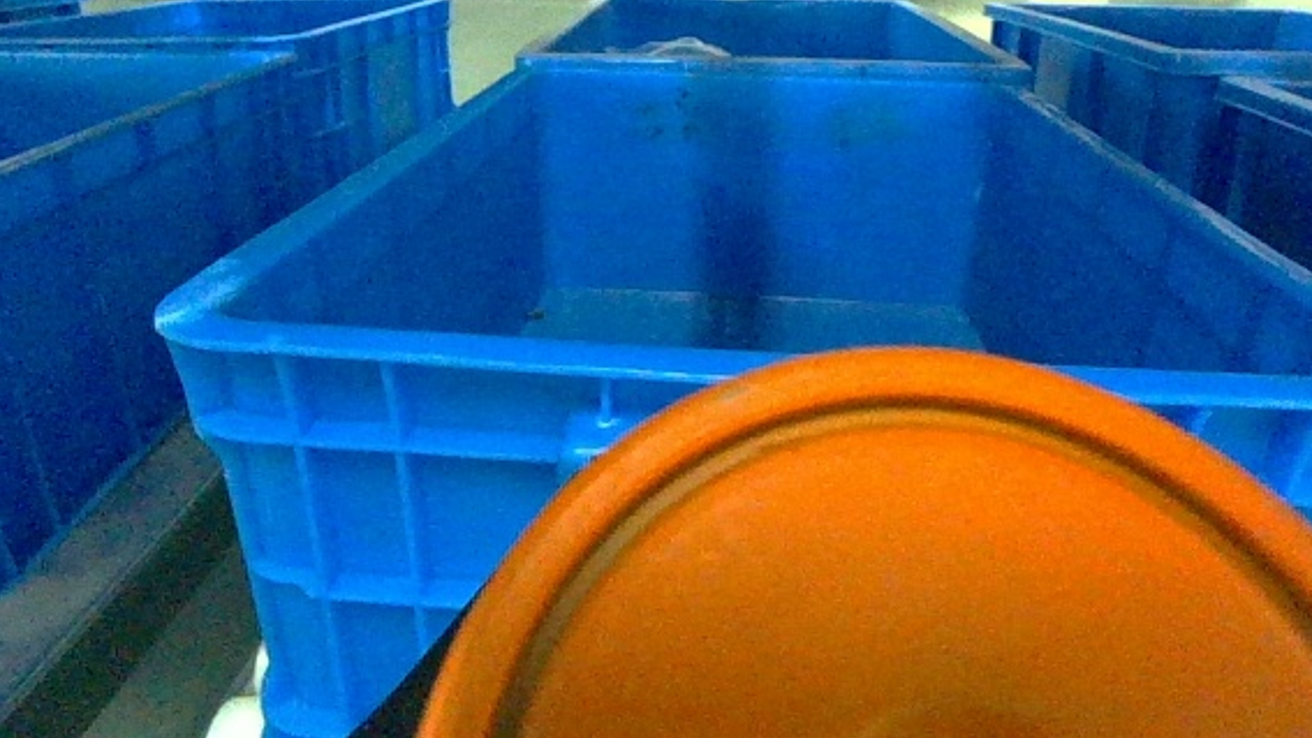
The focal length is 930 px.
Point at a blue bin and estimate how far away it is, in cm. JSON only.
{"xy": [799, 220], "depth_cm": 63.3}
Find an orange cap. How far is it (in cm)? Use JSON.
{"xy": [866, 584], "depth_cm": 8.3}
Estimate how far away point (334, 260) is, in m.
0.31
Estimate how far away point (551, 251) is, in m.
0.65
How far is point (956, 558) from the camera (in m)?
0.08
